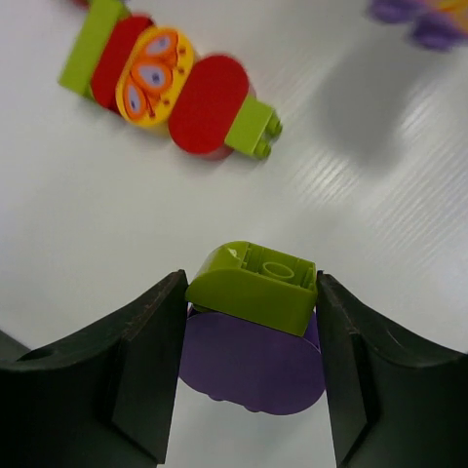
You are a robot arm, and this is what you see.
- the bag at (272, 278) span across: no bag visible
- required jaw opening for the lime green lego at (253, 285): 43mm
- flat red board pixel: flat red board not found
